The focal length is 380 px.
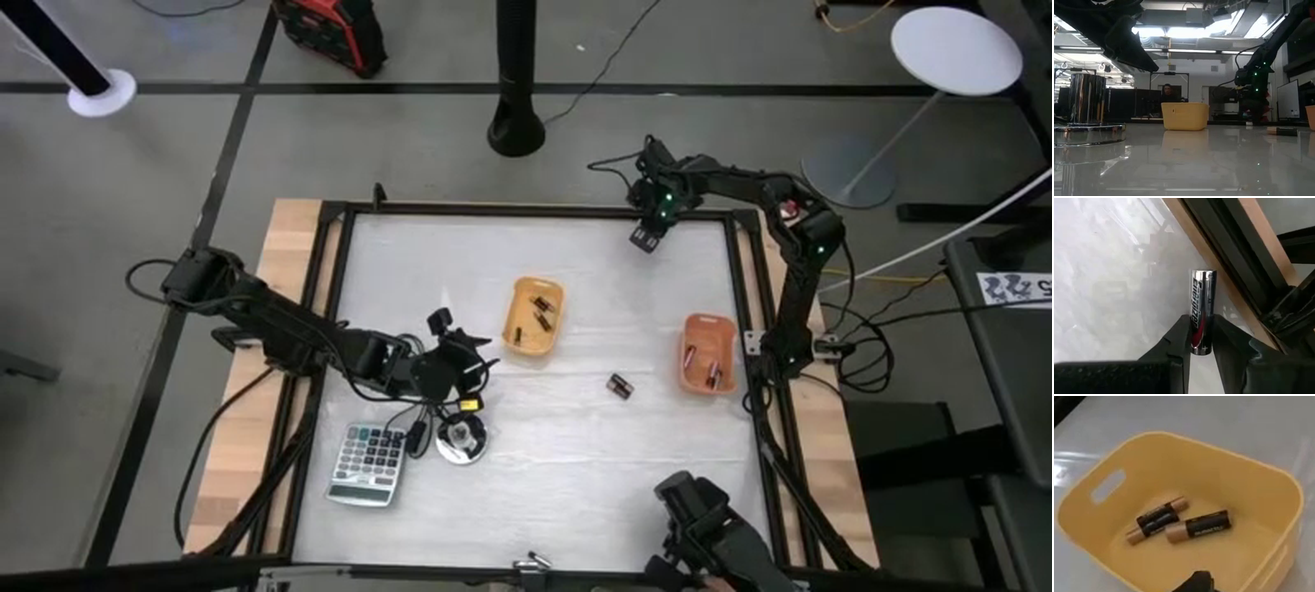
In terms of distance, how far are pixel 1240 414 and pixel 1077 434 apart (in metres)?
0.19

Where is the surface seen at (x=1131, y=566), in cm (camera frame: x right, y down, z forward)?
(-3.9, 5.5, 28.4)

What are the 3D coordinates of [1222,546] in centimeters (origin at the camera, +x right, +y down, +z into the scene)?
(2.8, 3.9, 27.1)

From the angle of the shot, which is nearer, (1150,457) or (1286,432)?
(1150,457)

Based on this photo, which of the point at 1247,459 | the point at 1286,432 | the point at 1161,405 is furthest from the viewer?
the point at 1161,405

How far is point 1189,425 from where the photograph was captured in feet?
1.29

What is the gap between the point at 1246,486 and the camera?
25.6 cm

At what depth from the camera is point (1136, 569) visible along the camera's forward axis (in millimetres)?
282

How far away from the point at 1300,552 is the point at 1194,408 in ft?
0.72

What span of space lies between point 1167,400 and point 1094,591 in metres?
0.24

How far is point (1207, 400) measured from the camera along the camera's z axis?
418 millimetres

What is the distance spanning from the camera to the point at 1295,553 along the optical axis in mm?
228

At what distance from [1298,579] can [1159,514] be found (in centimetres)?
11.8

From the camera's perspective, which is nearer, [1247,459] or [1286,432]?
[1247,459]

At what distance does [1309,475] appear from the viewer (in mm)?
297

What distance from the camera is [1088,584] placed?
0.29 metres

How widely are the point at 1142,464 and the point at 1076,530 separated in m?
0.07

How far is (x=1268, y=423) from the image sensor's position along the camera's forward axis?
1.178ft

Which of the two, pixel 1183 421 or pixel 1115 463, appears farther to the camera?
pixel 1183 421

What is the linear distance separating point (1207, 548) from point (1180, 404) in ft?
0.68

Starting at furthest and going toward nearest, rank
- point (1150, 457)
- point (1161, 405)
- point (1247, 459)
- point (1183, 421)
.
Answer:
point (1161, 405) → point (1183, 421) → point (1150, 457) → point (1247, 459)

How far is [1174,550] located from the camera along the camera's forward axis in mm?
282

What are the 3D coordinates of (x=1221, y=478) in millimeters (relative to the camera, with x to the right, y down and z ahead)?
(27, -11, 271)
